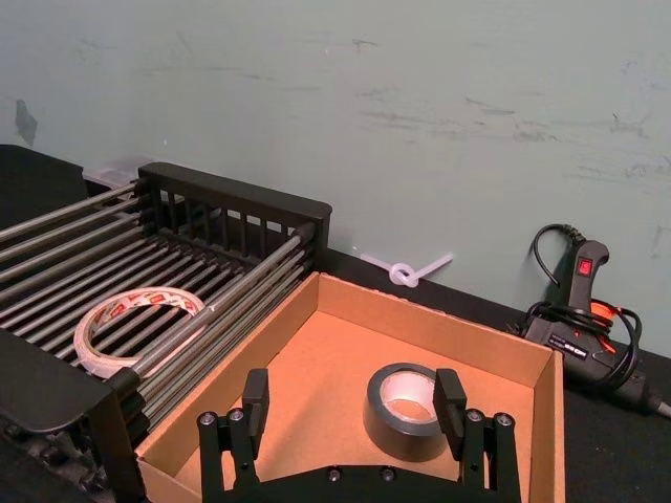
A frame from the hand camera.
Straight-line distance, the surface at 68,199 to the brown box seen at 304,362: 44.5cm.
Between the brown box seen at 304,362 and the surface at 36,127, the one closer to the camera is the brown box seen at 304,362.
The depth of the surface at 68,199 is 56.1cm.
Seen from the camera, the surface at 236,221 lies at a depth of 47.8cm.
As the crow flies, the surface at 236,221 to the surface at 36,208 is 28.6cm.
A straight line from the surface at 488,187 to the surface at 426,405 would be 19.9cm long.
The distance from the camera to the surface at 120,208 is 41.0cm.
